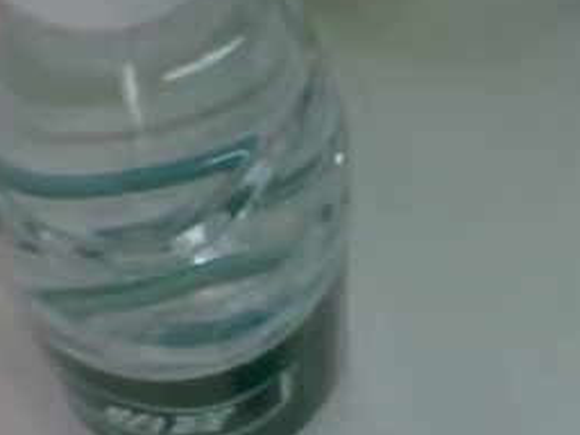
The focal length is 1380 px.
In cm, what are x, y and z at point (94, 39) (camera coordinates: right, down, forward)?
(-2.4, -2.2, 17.2)

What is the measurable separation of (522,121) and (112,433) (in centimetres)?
13.0

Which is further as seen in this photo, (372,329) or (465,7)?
(465,7)

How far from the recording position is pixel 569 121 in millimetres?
332

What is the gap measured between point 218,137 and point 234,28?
0.02 metres

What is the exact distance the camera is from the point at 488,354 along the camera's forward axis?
12.04 inches

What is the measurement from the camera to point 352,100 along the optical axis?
337mm

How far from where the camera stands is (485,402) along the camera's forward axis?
301 mm

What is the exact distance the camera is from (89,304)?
213 millimetres

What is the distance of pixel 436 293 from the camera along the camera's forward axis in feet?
1.03

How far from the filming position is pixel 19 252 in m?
0.21

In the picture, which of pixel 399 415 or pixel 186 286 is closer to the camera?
pixel 186 286

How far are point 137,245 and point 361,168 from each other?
133 mm

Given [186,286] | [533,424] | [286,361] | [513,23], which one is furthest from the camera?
[513,23]

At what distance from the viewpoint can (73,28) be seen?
16.7cm

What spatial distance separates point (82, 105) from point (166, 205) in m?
0.02

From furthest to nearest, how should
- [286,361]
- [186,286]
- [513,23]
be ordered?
[513,23], [286,361], [186,286]

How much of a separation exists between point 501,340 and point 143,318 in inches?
4.58

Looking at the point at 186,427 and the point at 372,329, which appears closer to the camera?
the point at 186,427

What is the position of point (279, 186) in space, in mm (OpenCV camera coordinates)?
(-2, -5, 204)

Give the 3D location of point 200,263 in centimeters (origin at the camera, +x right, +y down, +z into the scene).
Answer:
(-1.3, 0.7, 20.6)

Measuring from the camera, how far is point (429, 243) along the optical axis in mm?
319

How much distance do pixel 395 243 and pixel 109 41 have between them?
15.6 centimetres
